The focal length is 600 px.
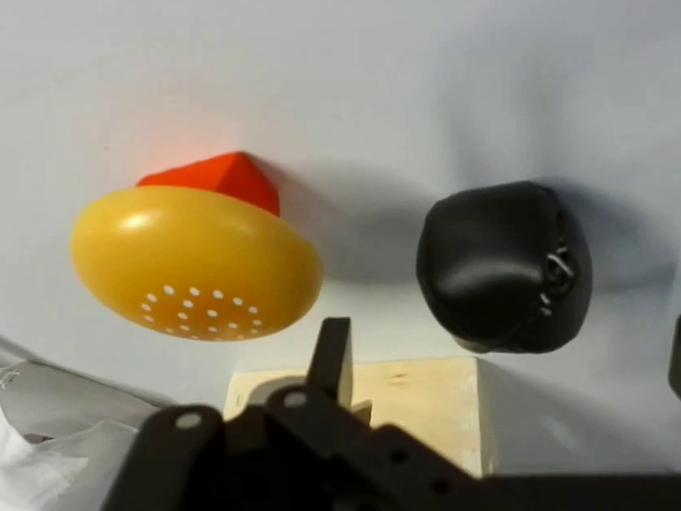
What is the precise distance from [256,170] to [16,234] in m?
0.11

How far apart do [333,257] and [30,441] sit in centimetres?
22.6

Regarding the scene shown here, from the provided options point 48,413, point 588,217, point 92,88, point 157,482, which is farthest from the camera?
point 48,413

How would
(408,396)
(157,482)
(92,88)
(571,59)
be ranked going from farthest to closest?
(408,396)
(92,88)
(571,59)
(157,482)

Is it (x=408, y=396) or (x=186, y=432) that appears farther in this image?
(x=408, y=396)

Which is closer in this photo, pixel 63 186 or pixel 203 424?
pixel 203 424

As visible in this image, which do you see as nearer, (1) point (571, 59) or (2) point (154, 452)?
(2) point (154, 452)

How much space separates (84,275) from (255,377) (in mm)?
179

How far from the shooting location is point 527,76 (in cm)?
16.0

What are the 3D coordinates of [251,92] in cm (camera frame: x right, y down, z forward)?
(-2.5, -4.7, 17.6)

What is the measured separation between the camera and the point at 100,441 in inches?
15.40

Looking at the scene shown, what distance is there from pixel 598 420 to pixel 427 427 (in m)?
0.15

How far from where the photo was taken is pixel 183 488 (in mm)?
92

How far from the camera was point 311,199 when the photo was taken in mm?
214

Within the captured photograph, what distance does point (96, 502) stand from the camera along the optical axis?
1.438 feet

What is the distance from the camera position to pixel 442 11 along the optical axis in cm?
14.7

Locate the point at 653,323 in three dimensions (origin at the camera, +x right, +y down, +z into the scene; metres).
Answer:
(0.146, 0.032, 0.267)

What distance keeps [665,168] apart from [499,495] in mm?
146

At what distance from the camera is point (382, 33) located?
0.15m

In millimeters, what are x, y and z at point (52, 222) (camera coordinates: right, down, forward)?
(-109, -12, 241)

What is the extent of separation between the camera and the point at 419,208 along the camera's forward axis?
21.2cm

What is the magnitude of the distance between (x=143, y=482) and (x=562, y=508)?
2.48 inches

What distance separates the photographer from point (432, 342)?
0.996 ft
